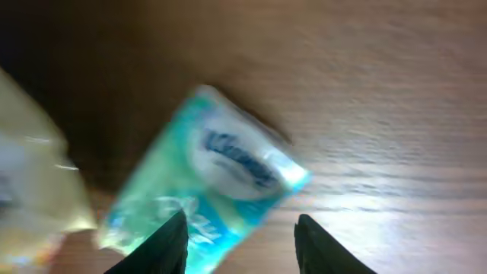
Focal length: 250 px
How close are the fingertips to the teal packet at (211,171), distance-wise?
2.5 cm
